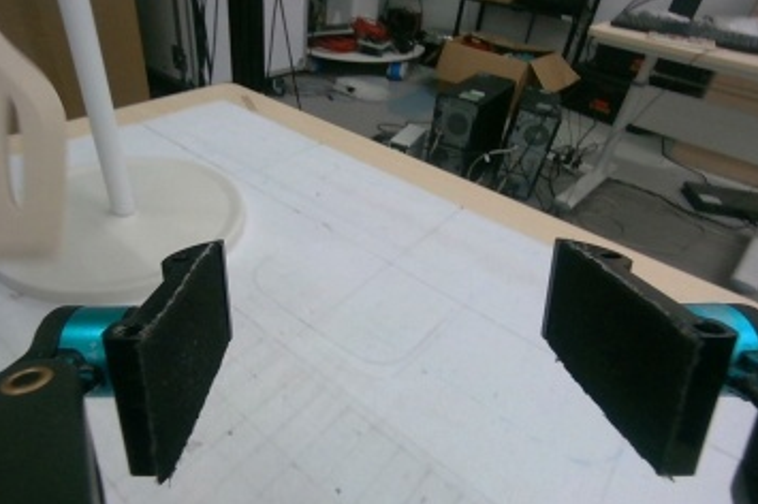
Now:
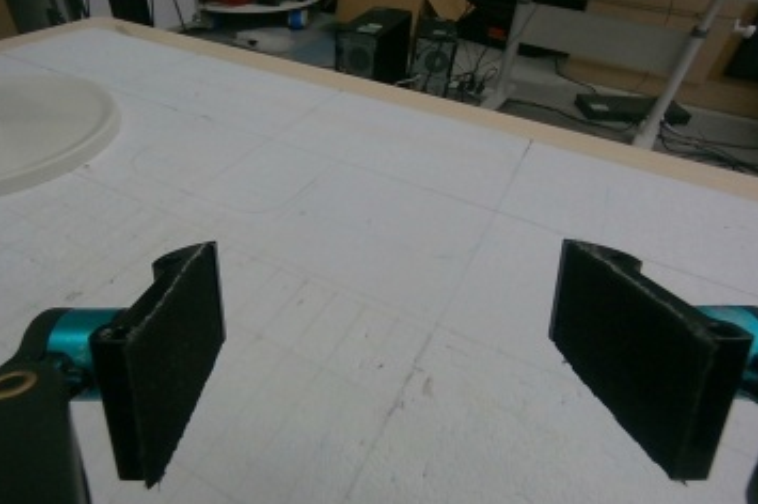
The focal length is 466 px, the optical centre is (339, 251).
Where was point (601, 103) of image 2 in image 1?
[712, 195]
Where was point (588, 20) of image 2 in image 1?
[706, 109]
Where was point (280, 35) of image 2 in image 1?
[378, 84]
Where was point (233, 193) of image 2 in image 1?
[353, 332]
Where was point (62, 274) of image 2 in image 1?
hidden
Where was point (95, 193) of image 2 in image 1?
hidden
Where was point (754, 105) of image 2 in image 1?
out of view
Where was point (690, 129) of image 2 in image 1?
out of view
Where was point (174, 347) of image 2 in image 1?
on the gripper
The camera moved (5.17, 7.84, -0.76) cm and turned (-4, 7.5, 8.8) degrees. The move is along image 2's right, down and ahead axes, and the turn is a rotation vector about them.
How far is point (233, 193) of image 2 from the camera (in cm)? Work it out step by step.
In image 1: (353, 332)
Lens distortion: small
Without the rotation = (353, 332) rotated by (4, -7.5, -8.8) degrees = (302, 301)
Shift in y = 301 - 193 = 108 px
Pixels from centre = 301 - 251 = 50 px
Depth = (focal length * move down - pixels from centre * move ahead) / shift = (466 * 7.84 - 50 * (-0.76)) / 108 = (3653.44 - (-38)) / 108 = 3691.44 / 108 = 34.2 cm
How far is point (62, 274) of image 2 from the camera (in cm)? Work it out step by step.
In image 1: hidden, so can't triangulate
Depth: about 27.2 cm
